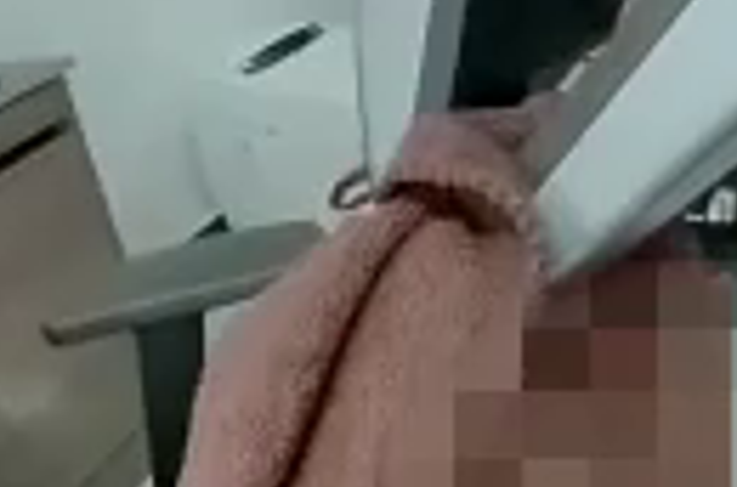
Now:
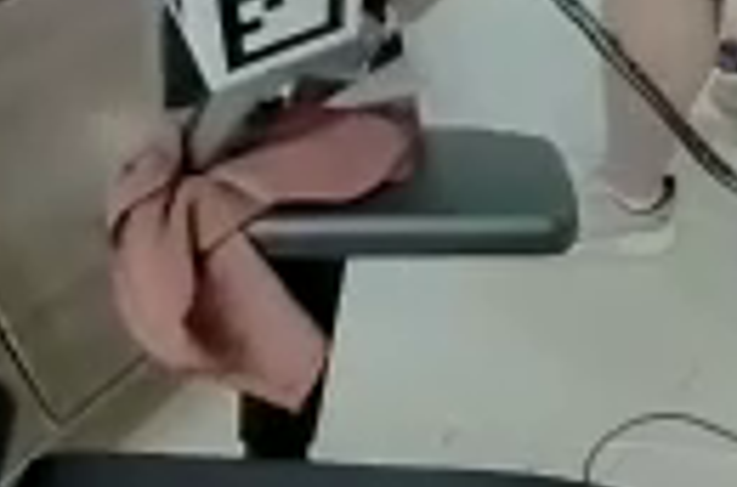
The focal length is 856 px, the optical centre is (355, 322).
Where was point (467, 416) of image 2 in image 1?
out of view
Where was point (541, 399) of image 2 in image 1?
out of view
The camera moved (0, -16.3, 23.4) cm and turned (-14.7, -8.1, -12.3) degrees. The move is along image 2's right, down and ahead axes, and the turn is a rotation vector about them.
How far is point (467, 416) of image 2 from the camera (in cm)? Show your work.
In image 1: out of view, so can't triangulate
Estimated depth: about 111.0 cm
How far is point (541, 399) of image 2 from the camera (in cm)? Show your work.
In image 1: out of view, so can't triangulate
Estimated depth: about 111.7 cm
